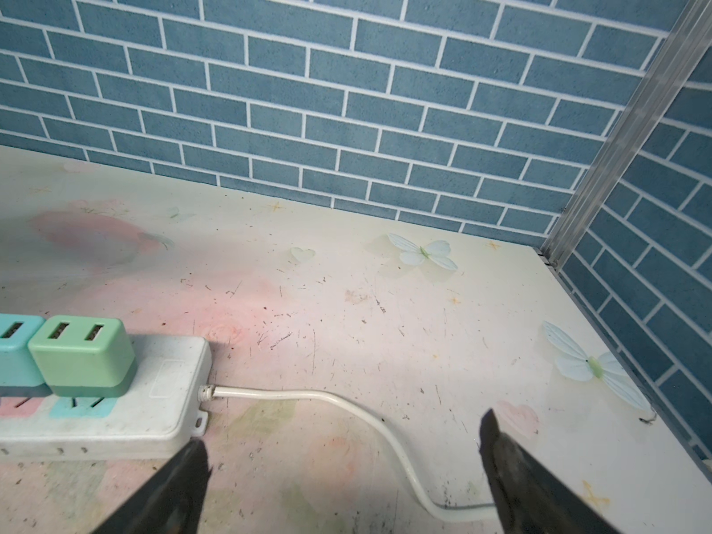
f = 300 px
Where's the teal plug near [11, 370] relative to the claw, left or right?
Left.
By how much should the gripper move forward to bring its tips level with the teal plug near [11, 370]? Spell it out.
Seven centimetres.
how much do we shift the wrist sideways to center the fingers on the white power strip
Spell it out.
Left twelve centimetres.
